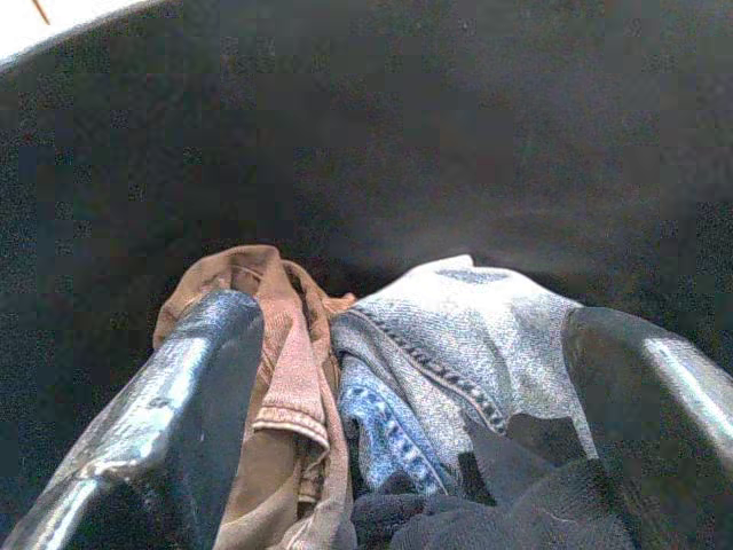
### the depth at the brown garment near x=288, y=378?
Approximately 18.8 centimeters.

### The dark cloth near x=517, y=505 or the spot at pixel x=343, y=55, farther from camera?
The spot at pixel x=343, y=55.

### Compute the depth of the spot at pixel x=427, y=479 in camera coordinates.
Approximately 19.4 centimeters.

### Report the depth value at the spot at pixel x=537, y=165.
Approximately 21.6 centimeters.

